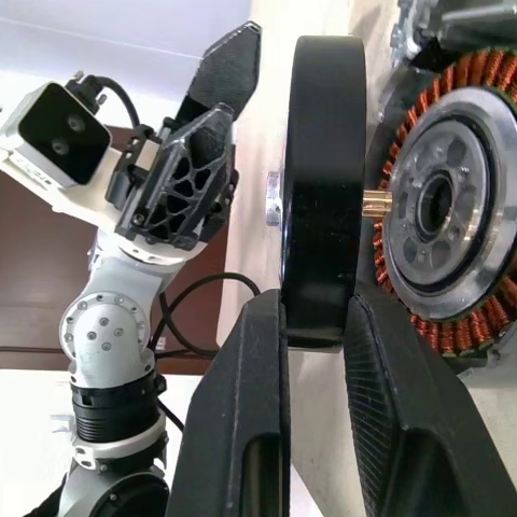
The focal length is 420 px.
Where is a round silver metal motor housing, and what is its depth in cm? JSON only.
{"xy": [459, 183], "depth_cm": 10.9}
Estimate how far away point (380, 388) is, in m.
0.064
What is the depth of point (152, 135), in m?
0.211
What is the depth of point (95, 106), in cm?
22.8
